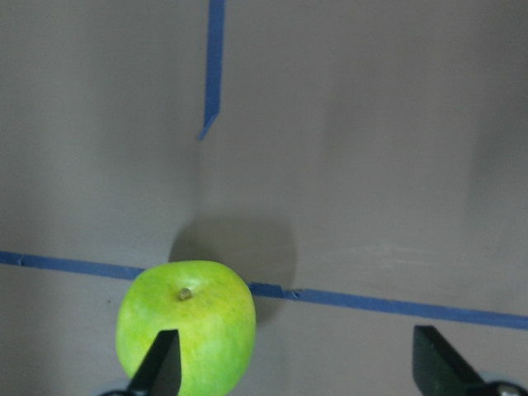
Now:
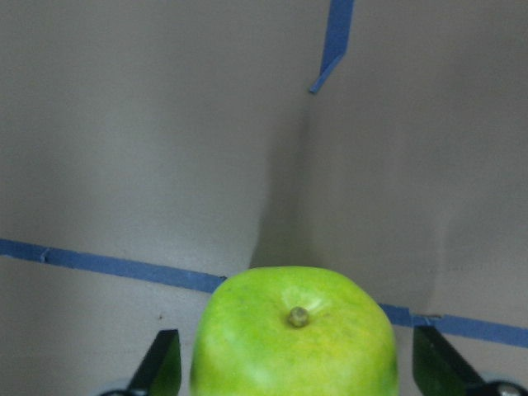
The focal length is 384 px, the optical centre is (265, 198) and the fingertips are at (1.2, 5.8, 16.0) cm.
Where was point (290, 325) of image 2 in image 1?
[178, 299]
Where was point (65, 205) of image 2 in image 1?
[33, 222]
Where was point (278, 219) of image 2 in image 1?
[184, 227]
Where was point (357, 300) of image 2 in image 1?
[224, 281]
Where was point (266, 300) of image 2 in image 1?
[164, 284]
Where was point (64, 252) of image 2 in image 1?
[35, 257]
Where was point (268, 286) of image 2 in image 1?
[168, 275]
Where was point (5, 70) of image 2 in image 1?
out of view
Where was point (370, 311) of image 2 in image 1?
[231, 288]
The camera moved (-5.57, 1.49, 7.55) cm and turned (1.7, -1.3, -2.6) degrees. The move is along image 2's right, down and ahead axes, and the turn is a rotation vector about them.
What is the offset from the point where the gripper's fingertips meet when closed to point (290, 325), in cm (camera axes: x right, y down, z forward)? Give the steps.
Same point in image 1: (178, 299)
Lens distortion: small
Without the rotation = (178, 299) rotated by (-1.7, 1.3, 2.6) degrees = (182, 307)
Parallax in x = 182 - 290 = -108 px
Pixels from centre = 182 - 265 = -83 px
Depth = (focal length * move right - pixels from centre * move ahead) / parallax = (384 * (-5.57) - (-83) * 7.55) / (-108) = (-2138.88 - (-626.65)) / (-108) = -1512.23 / (-108) = 14.0 cm
Right of the camera = (x - centre x) * depth / focal length = (290 - 265) * 14.0 / 384 = 0.9 cm
Down from the camera = (y - centre y) * depth / focal length = (325 - 198) * 14.0 / 384 = 4.6 cm
Offset = (right, down, depth) - fingertips = (0.9, 4.6, 14.0) - (1.2, 5.8, 16.0) = (-0.3, -1.2, -2.0) cm
Would closing now pinch that exact spot? maybe
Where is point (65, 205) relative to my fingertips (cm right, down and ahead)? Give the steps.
Same point in image 1: (33, 222)
Lens distortion: small
Without the rotation = (33, 222) rotated by (-1.7, 1.3, 2.6) degrees = (43, 223)
Parallax in x = 43 - 65 = -22 px
Pixels from centre = 43 - 265 = -222 px
Depth = (focal length * move right - pixels from centre * move ahead) / parallax = (384 * (-5.57) - (-222) * 7.55) / (-22) = (-2138.88 - (-1676.1)) / (-22) = -462.78 / (-22) = 21.0 cm
Right of the camera = (x - centre x) * depth / focal length = (65 - 265) * 21.0 / 384 = -10.9 cm
Down from the camera = (y - centre y) * depth / focal length = (205 - 198) * 21.0 / 384 = 0.4 cm
Offset = (right, down, depth) - fingertips = (-10.9, 0.4, 21.0) - (1.2, 5.8, 16.0) = (-12.1, -5.4, 5.0) cm
Would closing now pinch that exact spot? no
